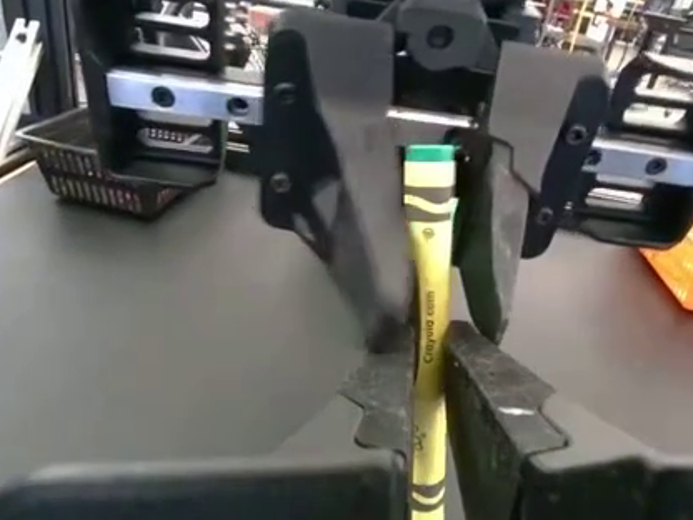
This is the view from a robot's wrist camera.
1. depth of pixel (x=553, y=130)
(in cm) Just the number.
12.7
2. depth of pixel (x=290, y=392)
(in cm) Just the number.
29.0
3. depth of pixel (x=74, y=172)
(in cm) Just the number.
41.2
4. depth of pixel (x=593, y=315)
(in cm) Just the number.
40.2
5. depth of pixel (x=120, y=477)
(in cm) Just the number.
3.5
6. depth of pixel (x=60, y=220)
(in cm) Just the number.
41.5
7. Next, the distance between pixel (x=74, y=172) and pixel (x=120, y=477). (in cm) Just the number.
42.8
